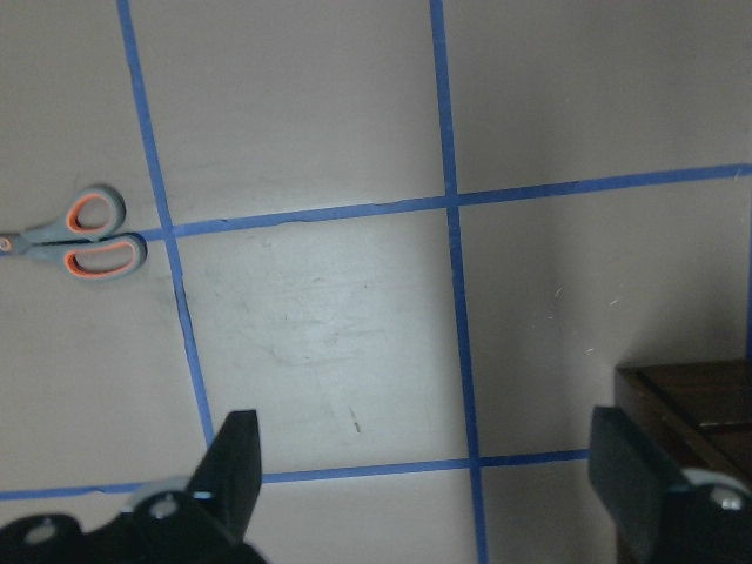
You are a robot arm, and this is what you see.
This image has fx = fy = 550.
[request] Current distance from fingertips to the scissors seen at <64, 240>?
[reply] 424 mm
